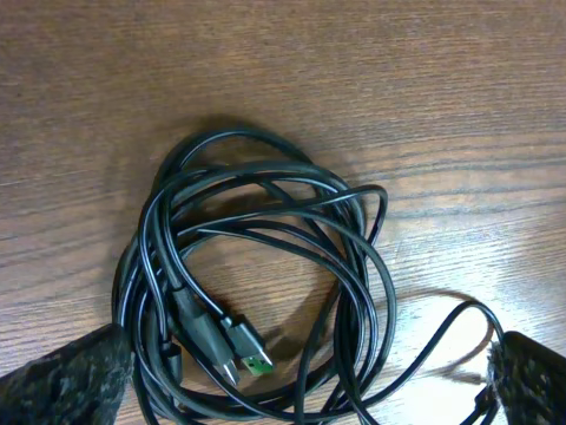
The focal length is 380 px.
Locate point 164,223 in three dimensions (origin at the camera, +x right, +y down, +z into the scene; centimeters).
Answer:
(-4.3, 0.4, 14.5)

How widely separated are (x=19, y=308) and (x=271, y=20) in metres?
0.147

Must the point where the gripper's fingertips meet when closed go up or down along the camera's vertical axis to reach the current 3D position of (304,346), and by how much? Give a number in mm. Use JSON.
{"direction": "down", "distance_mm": 26}

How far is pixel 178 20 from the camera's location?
146 mm

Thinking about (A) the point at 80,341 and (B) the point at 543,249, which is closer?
(A) the point at 80,341

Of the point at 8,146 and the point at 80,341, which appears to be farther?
the point at 8,146

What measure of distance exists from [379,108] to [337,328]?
3.93 inches

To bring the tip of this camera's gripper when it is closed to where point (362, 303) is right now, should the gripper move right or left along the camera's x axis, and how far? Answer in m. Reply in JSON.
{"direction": "right", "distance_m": 0.027}

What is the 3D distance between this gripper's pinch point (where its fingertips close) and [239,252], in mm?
76

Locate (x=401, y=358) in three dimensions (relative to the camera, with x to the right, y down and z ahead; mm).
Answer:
(59, 73, 186)

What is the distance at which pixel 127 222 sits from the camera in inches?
6.10

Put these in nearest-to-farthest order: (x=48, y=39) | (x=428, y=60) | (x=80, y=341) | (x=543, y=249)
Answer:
1. (x=80, y=341)
2. (x=48, y=39)
3. (x=428, y=60)
4. (x=543, y=249)

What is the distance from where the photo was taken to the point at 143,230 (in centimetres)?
14.4

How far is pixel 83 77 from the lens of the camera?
0.474 ft

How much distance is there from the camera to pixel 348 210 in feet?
0.532

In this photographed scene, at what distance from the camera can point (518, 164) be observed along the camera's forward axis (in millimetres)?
179

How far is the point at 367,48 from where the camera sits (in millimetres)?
158

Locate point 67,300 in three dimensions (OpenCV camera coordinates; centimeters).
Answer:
(-8.3, 3.4, 15.6)

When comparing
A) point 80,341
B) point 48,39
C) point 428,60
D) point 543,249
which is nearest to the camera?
point 80,341

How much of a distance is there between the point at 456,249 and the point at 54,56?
185mm

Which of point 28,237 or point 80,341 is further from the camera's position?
point 28,237

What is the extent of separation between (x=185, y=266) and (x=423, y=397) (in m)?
0.139

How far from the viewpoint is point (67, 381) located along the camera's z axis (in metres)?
0.075

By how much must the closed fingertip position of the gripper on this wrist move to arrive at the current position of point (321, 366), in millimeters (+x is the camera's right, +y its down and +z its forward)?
(10, 38, 82)

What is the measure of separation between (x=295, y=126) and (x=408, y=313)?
0.105 m

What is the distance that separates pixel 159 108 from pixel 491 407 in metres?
0.225

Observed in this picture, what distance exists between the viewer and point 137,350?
0.152 metres
